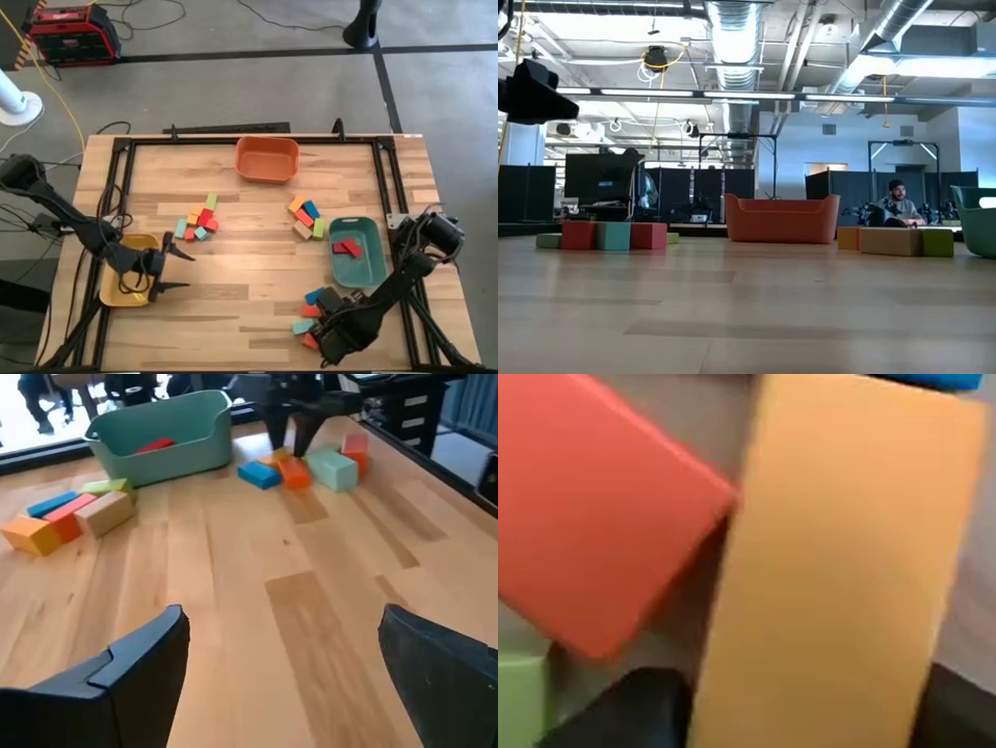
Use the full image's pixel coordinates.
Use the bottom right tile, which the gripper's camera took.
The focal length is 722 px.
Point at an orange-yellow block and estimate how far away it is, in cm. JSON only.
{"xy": [832, 582], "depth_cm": 8.7}
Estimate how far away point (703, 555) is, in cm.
10.4
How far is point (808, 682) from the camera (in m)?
0.089
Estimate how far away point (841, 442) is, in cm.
8.4
